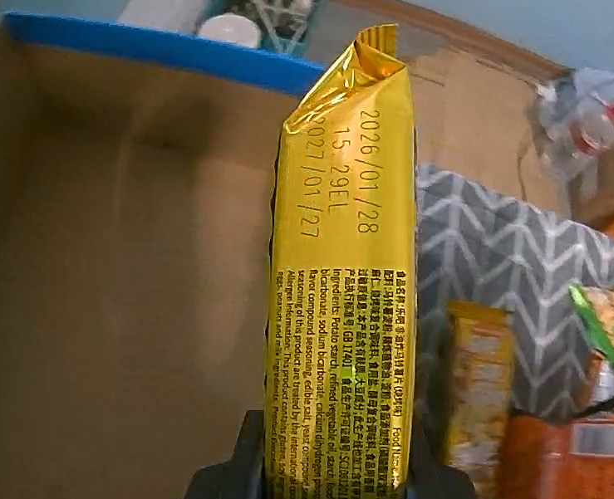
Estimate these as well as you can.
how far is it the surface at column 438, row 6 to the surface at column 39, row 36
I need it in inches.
Around 50.7 inches, point to point.
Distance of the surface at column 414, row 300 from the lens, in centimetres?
9.4 centimetres, roughly.
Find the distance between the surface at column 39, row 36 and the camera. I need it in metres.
Roughly 0.237 metres from the viewpoint.
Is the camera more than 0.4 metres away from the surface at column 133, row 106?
nope
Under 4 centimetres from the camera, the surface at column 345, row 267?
nope
